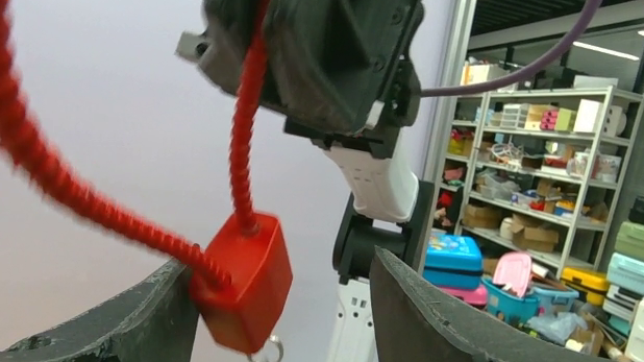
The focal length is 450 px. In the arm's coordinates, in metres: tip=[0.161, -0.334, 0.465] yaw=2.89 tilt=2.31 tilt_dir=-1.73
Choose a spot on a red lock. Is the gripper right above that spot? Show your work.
Red lock: at (242, 306)
Spot straight below the gripper: (287, 254)
Gap right in the picture ≈ -0.011 m
Gap up in the picture ≈ -0.029 m
Picture right, in the arm's axes = (cos(yaw), sin(yaw)) = (cos(2.89), sin(2.89)) = (-0.969, 0.249)
Picture up, in the arm's axes = (-sin(yaw), cos(yaw)) = (-0.249, -0.969)
Move = gap right × picture right + gap up × picture up = -0.011 × (-0.969, 0.249) + (-0.029) × (-0.249, -0.969) = (0.018, 0.025) m
Target = tip + move = (0.161, -0.334) + (0.018, 0.025) = (0.179, -0.309) m
Length of the move = √(0.018² + 0.025²) = 0.031 m
Lined up (within 0.02 m)? 0.031 ≥ 0.02, so no
